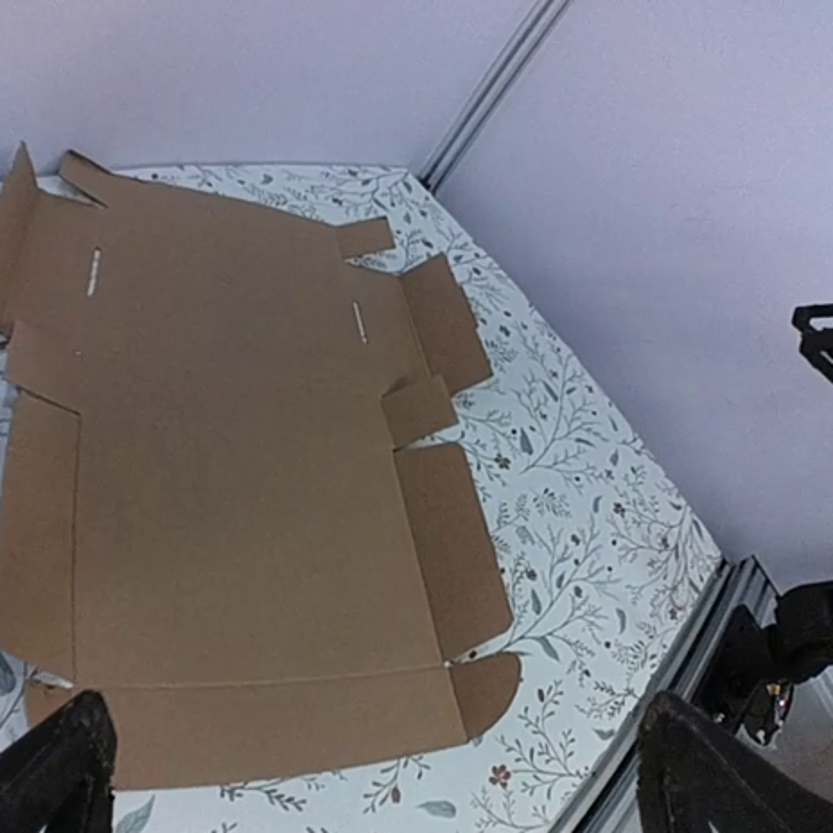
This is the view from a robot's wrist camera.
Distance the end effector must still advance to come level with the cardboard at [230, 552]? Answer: 25.4 centimeters
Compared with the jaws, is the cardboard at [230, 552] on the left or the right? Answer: left
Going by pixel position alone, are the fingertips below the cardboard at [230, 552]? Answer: yes
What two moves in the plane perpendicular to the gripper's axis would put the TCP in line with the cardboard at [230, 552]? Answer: left 9.6 centimeters, down 15.4 centimeters
